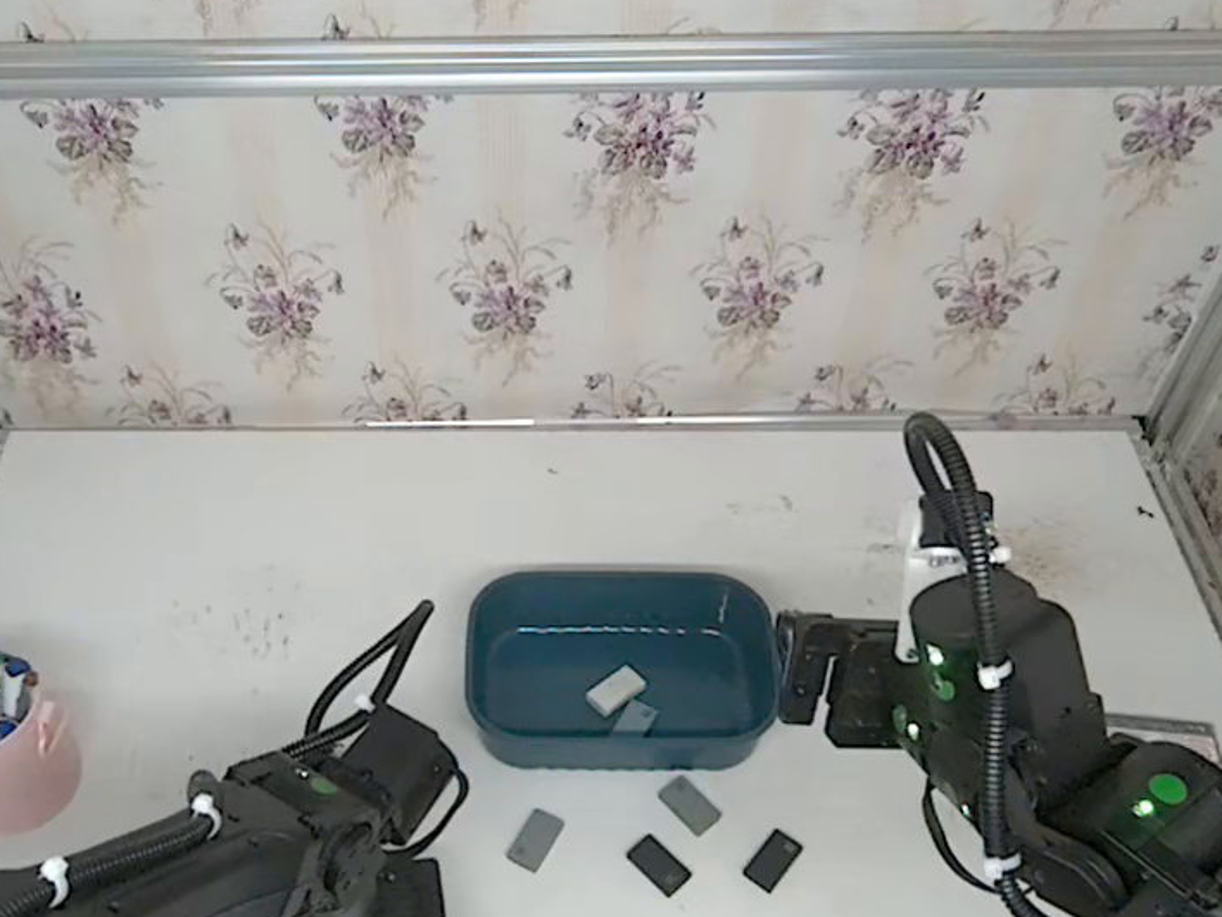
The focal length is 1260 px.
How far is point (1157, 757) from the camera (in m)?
0.553
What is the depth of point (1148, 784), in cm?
53.7
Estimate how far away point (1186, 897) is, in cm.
49.7
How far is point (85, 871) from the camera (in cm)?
51.9
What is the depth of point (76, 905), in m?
0.497
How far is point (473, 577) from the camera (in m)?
1.032
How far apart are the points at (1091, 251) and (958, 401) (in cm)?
19.2
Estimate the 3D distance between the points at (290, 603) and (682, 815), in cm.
38.0
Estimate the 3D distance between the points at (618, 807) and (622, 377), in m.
0.451
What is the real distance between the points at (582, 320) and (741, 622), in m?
0.339
